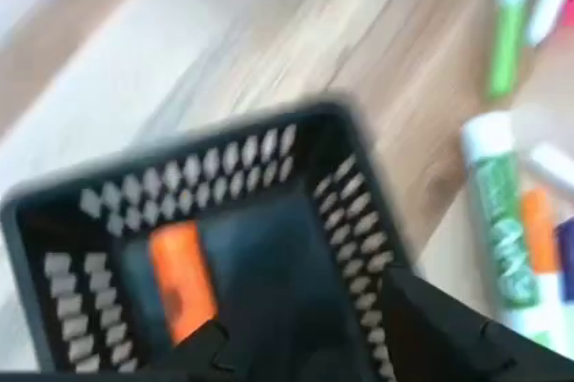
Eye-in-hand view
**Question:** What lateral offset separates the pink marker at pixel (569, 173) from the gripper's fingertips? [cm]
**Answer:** right by 11.2

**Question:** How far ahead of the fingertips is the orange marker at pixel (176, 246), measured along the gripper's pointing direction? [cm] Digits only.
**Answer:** 5.4

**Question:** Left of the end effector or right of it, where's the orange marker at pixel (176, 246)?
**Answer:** left

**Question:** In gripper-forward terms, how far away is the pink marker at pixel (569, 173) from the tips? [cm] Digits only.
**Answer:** 9.5

